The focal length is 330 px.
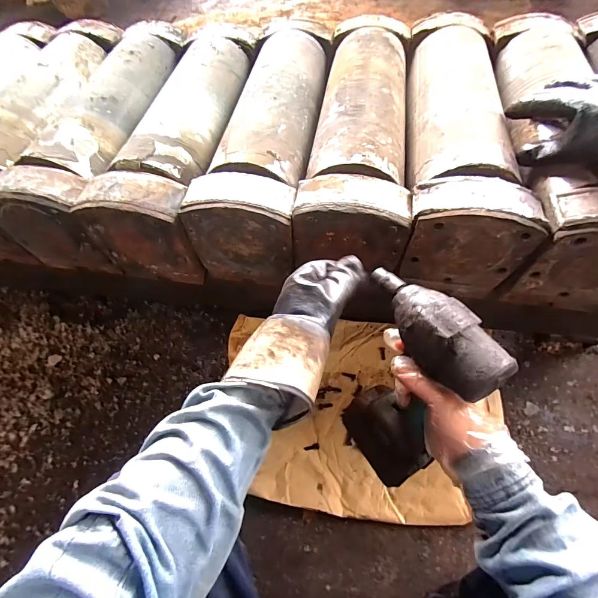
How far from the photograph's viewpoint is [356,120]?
510mm

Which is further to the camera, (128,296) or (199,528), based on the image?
(128,296)

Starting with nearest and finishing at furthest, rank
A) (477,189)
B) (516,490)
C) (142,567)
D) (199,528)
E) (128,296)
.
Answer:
(142,567) → (199,528) → (516,490) → (477,189) → (128,296)

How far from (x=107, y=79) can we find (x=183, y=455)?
72.3cm

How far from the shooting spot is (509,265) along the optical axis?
475mm

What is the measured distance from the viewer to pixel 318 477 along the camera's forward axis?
2.320 feet

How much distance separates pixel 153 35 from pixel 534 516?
3.438 feet

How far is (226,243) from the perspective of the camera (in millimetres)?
502

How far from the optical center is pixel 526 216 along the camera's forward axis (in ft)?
1.372

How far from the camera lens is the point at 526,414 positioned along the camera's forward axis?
2.520 ft

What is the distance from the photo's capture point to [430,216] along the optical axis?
427 millimetres

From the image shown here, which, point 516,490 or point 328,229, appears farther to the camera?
point 328,229

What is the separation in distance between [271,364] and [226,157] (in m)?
0.335

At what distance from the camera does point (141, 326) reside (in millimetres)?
927

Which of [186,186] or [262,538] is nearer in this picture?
[186,186]

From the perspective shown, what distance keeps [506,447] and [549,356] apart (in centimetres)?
68.2

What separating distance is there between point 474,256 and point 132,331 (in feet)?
2.806

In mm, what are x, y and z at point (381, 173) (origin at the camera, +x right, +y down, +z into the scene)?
(116, -175, 465)

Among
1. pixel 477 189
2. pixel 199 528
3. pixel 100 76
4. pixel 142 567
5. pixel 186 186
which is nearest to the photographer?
pixel 142 567

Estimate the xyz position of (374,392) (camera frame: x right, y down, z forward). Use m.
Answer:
(0.106, 0.132, 0.470)

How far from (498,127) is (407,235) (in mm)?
228

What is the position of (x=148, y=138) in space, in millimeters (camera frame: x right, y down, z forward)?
(-238, -254, 525)

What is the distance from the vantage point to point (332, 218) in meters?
0.440
